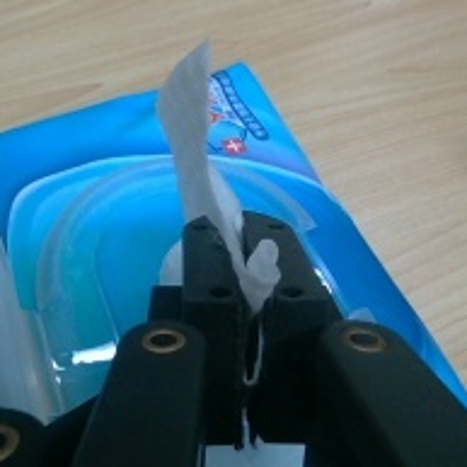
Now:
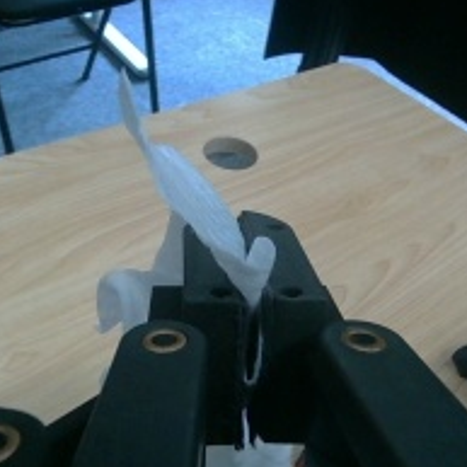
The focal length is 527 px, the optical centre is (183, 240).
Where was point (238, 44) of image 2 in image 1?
out of view
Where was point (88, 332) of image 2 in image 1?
[289, 30]
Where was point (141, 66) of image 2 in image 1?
out of view
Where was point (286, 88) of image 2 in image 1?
out of view
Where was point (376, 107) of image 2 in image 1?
out of view
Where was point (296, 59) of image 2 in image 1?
out of view
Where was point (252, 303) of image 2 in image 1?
on the gripper
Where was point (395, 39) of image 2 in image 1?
out of view
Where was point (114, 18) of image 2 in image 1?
out of view
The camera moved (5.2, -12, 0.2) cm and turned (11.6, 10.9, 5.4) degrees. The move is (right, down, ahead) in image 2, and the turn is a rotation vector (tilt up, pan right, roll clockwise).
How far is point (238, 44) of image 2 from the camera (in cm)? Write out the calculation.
Same point in image 1: out of view, so can't triangulate
Depth ≈ 190.9 cm
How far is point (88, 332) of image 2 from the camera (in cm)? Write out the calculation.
Same point in image 1: (289, 30)
Lens distortion: small
Without the rotation = (289, 30) rotated by (-11.6, -10.9, -5.4) degrees = (170, 145)
Disparity in y = 145 - 332 = -187 px
Pixels from centre = 145 - 240 = -95 px
Depth = (focal length * move down - pixels from centre * move ahead) / disparity = (527 * (-12) - (-95) * 0.2) / (-187) = (-6324 - (-19)) / (-187) = -6305 / (-187) = 33.7 cm
